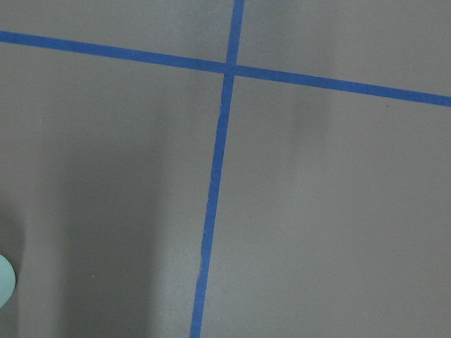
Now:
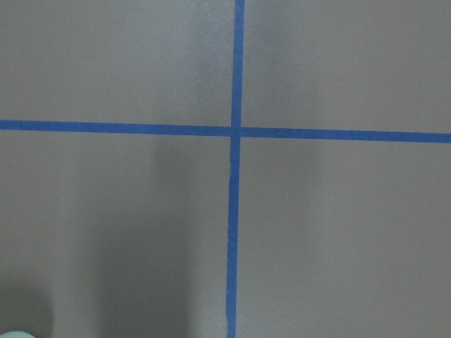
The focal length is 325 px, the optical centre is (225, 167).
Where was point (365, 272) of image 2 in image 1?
[342, 225]
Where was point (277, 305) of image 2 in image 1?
[252, 249]
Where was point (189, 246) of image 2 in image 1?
[170, 182]
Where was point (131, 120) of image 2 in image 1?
[119, 43]
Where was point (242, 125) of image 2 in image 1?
[237, 63]
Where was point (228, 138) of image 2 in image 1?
[222, 75]
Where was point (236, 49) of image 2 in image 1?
out of view
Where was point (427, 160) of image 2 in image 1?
[420, 122]
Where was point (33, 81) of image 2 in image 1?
out of view
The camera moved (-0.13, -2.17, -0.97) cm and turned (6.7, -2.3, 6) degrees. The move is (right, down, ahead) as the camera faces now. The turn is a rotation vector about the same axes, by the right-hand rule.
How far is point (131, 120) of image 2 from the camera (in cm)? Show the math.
Match in image 1: (119, 43)
Lens distortion: small
With the camera's turn undone = (119, 43) rotated by (-6.7, 2.3, -6) degrees = (127, 96)
Shift in y = 96 - 120 = -24 px
Pixels from centre = 96 - 167 = -71 px
Depth = (focal length × move down - pixels from centre × move ahead) / shift = (325 × (-2.17) - (-71) × (-0.97)) / (-24) = (-705.25 - 68.87) / (-24) = -774.12 / (-24) = 32.3 cm
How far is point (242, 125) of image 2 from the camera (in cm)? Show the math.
Match in image 1: (237, 63)
Lens distortion: small
With the camera's turn undone = (237, 63) rotated by (-6.7, 2.3, -6) degrees = (241, 102)
Shift in y = 102 - 125 = -23 px
Pixels from centre = 102 - 167 = -65 px
Depth = (focal length × move down - pixels from centre × move ahead) / shift = (325 × (-2.17) - (-65) × (-0.97)) / (-23) = (-705.25 - 63.05) / (-23) = -768.3 / (-23) = 33.4 cm
